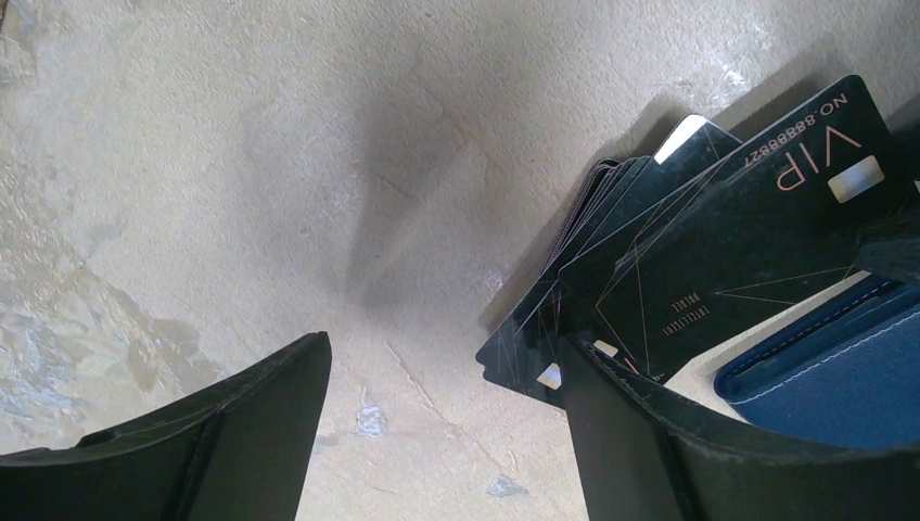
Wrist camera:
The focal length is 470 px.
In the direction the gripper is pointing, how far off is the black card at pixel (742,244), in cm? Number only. 0.8
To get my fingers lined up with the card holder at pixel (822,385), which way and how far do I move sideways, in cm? right by 12.4
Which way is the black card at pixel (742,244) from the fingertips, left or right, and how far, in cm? right by 8.4
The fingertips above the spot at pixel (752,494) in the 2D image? yes
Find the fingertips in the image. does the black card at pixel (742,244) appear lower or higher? higher
